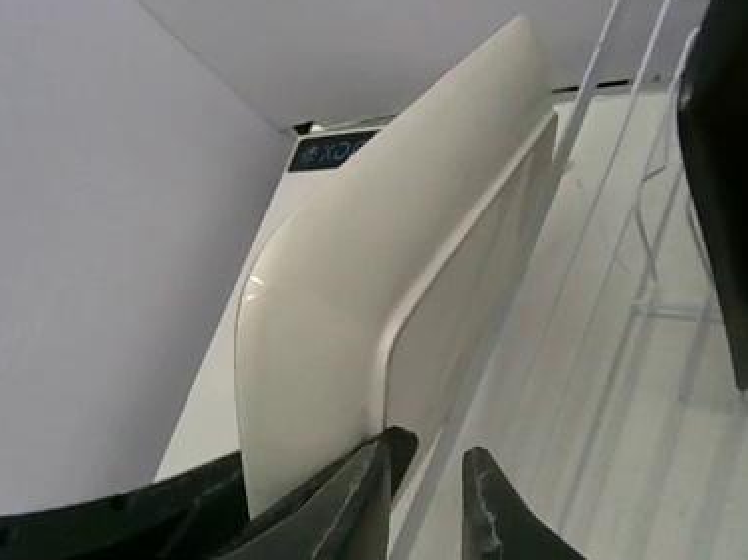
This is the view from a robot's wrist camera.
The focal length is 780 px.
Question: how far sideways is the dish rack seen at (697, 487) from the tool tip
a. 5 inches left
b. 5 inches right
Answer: b

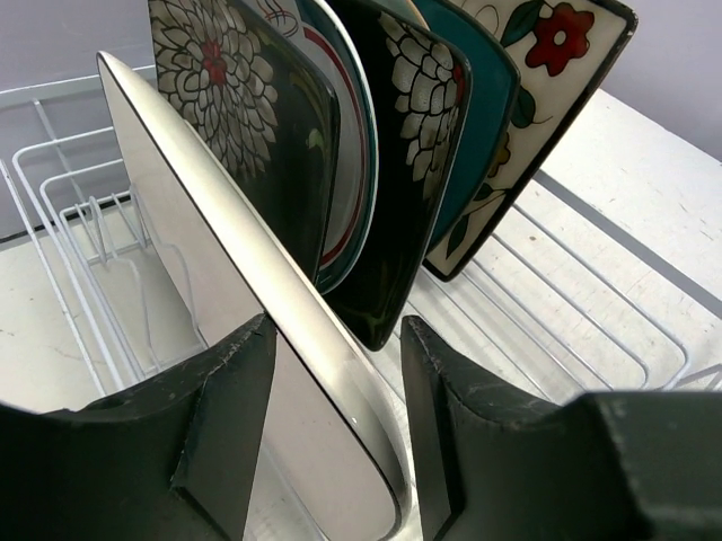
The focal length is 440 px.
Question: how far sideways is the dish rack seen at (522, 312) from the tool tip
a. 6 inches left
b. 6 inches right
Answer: b

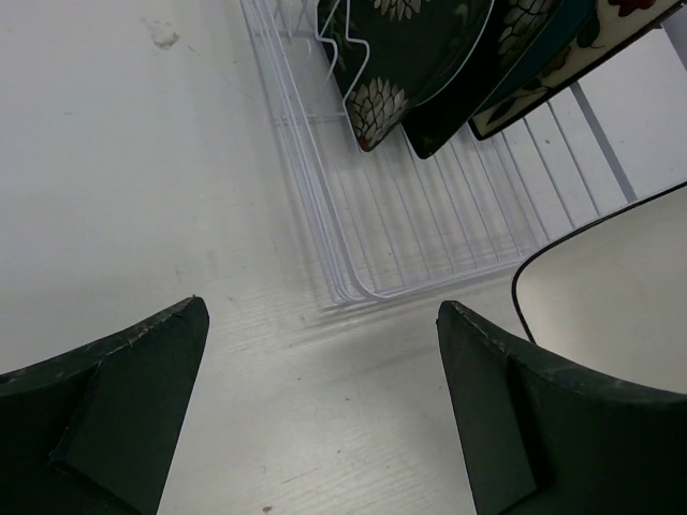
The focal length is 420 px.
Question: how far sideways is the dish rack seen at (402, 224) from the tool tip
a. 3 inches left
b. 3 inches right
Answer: b

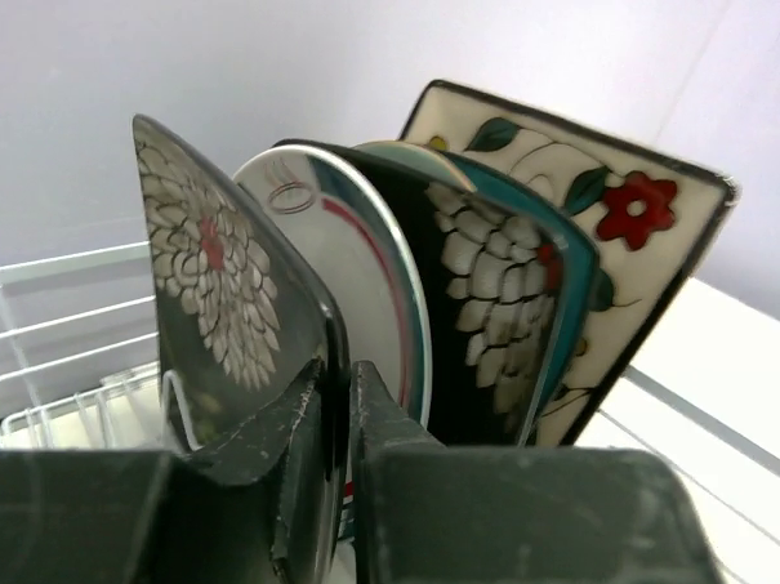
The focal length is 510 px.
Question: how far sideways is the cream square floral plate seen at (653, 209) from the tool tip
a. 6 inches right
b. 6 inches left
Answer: a

